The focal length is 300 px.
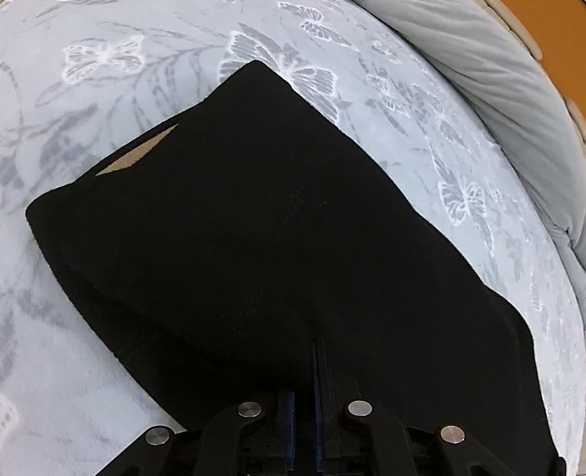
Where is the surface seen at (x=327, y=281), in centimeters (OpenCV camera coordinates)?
(1.7, 2.1, 14.3)

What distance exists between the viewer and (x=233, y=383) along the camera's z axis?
10.5cm

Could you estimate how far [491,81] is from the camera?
531 mm

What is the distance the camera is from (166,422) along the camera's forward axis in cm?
9.4

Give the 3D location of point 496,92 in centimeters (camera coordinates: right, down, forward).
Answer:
(49.2, -38.5, 54.3)

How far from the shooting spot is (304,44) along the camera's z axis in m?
0.282

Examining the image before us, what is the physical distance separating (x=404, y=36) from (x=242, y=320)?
2.532ft

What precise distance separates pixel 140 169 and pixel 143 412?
10.5 cm

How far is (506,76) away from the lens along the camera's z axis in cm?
50.6

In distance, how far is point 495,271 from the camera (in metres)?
0.304

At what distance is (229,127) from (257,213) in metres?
0.057

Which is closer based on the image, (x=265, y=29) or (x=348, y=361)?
(x=348, y=361)

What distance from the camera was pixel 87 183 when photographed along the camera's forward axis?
10.7cm

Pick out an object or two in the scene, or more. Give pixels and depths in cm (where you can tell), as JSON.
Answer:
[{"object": "grey duvet", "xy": [496, 81], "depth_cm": 52.5}, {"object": "butterfly-print bed cover", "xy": [65, 100]}]

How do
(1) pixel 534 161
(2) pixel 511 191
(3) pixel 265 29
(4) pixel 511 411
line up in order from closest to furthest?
(4) pixel 511 411
(3) pixel 265 29
(2) pixel 511 191
(1) pixel 534 161

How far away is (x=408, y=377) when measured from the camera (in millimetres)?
142

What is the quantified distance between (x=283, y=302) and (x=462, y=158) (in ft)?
1.321

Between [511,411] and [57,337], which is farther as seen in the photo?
[511,411]
